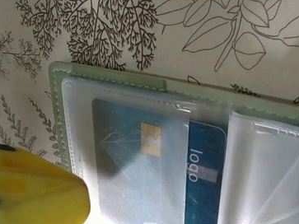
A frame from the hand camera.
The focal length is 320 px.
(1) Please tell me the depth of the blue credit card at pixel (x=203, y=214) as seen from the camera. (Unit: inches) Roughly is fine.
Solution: Approximately 4 in.
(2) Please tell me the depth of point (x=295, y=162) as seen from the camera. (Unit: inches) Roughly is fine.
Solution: Approximately 3 in.
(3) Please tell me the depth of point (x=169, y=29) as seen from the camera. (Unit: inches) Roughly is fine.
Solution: Approximately 4 in.
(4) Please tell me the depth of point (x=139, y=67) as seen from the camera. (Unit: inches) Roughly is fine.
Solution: Approximately 5 in.
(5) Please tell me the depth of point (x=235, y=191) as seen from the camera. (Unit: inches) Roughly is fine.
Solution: Approximately 4 in.
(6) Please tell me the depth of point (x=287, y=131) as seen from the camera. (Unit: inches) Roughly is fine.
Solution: Approximately 3 in.
